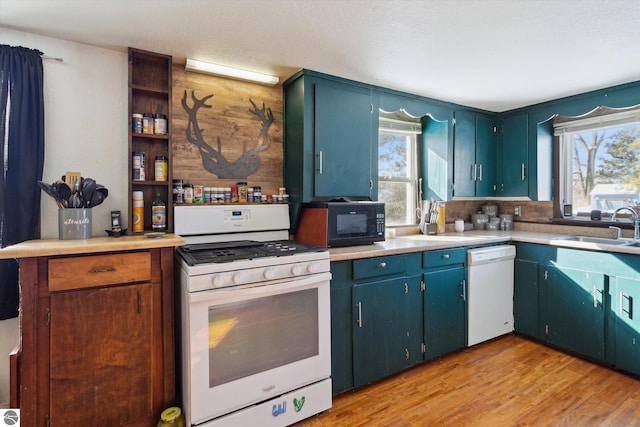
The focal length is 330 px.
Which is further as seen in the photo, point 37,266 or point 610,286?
point 610,286

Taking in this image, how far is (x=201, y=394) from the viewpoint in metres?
1.66

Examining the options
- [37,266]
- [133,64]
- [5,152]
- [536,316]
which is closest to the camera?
[37,266]

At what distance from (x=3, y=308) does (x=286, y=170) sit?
1934mm

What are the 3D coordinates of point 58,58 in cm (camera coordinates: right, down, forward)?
(-159, -94, 200)

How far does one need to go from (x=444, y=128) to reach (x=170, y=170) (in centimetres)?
259

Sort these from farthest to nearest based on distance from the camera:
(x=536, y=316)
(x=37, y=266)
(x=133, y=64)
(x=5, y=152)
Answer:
(x=536, y=316) → (x=133, y=64) → (x=5, y=152) → (x=37, y=266)

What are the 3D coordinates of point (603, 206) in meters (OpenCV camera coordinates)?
(2.69, -0.07, 3.12)

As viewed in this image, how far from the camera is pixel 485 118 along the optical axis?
3.61 m

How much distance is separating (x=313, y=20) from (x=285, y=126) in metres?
1.01

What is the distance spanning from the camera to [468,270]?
2.79 metres

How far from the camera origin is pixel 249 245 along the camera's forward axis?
221cm

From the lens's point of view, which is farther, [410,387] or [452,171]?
[452,171]

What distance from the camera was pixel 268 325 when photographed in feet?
6.12

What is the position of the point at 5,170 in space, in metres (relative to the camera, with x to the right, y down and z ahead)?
(-1.76, -0.24, 1.84)

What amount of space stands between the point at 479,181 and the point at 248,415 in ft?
10.3

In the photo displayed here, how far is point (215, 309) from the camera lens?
1.71 metres

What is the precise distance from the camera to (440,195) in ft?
11.1

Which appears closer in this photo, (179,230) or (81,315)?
(81,315)

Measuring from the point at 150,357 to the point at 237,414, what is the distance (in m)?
0.55

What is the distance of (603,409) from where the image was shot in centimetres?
203

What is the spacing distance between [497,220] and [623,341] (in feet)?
5.18

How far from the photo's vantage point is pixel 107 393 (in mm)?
1661
